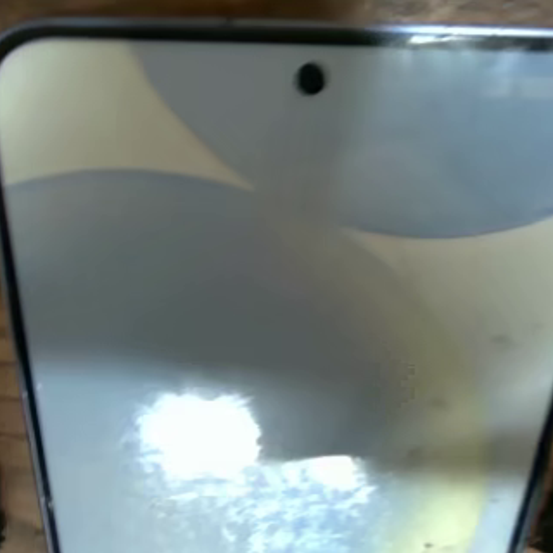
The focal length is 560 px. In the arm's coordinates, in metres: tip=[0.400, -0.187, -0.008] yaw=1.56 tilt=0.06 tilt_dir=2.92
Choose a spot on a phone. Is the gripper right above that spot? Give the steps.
Phone: pixel (306, 201)
Spot straight below the gripper: (250, 508)
Gap right in the picture ≈ 0.006 m
Gap up in the picture ≈ 0.053 m
Picture right, in the arm's axes = (cos(yaw), sin(yaw)) = (cos(1.56), sin(1.56)) = (0.011, 1.000)
Picture up, in the arm's axes = (-sin(yaw), cos(yaw)) = (-1.000, 0.011)
Move = gap right × picture right + gap up × picture up = 0.006 × (0.011, 1.000) + 0.053 × (-1.000, 0.011) = (-0.053, 0.007) m
Goal = tip + move = (0.400, -0.187) + (-0.053, 0.007) = (0.347, -0.180) m
Length of the move = √((-0.053)² + 0.007²) = 0.053 m
Lined up (within 0.02 m)? 0.053 ≥ 0.02, so no
